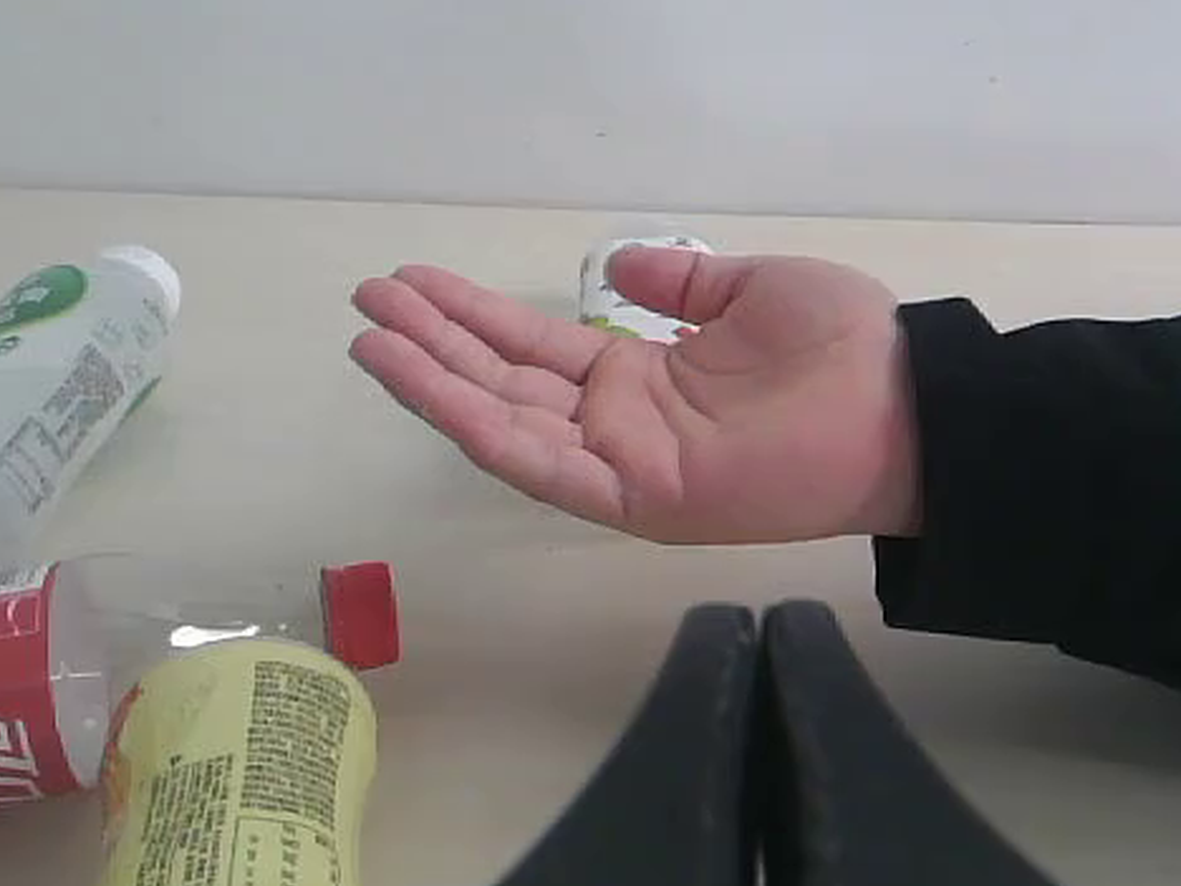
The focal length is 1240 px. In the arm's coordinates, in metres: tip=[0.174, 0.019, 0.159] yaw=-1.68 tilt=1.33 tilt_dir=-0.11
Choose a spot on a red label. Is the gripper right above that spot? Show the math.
Red label: pixel (3, 758)
Spot straight below the gripper: below the image
Error right in the image ≈ -0.171 m
Error up in the image ≈ 0.113 m
Image right, in the arm's axes = (cos(yaw), sin(yaw)) = (cos(-1.68), sin(-1.68)) = (-0.109, -0.994)
Image up, in the arm's axes = (-sin(yaw), cos(yaw)) = (0.994, -0.109)
Move = error right × image right + error up × image up = -0.171 × (-0.109, -0.994) + 0.113 × (0.994, -0.109) = (0.131, 0.158) m
Goal = tip + move = (0.174, 0.019) + (0.131, 0.158) = (0.305, 0.177) m
Length of the move = √(0.131² + 0.158²) = 0.205 m
Lined up (within 0.02 m)? 0.205 ≥ 0.02, so no
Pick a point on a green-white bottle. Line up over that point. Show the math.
Green-white bottle: pixel (66, 354)
Spot straight below the gripper: below the image
Error right in the image ≈ -0.232 m
Error up in the image ≈ 0.284 m
Image right, in the arm's axes = (cos(yaw), sin(yaw)) = (cos(-1.68), sin(-1.68)) = (-0.109, -0.994)
Image up, in the arm's axes = (-sin(yaw), cos(yaw)) = (0.994, -0.109)
Move = error right × image right + error up × image up = -0.232 × (-0.109, -0.994) + 0.284 × (0.994, -0.109) = (0.308, 0.200) m
Goal = tip + move = (0.174, 0.019) + (0.308, 0.200) = (0.482, 0.219) m
Length of the move = √(0.308² + 0.200²) = 0.367 m
Already lined up (within 0.02 m)? 0.367 ≥ 0.02, so no
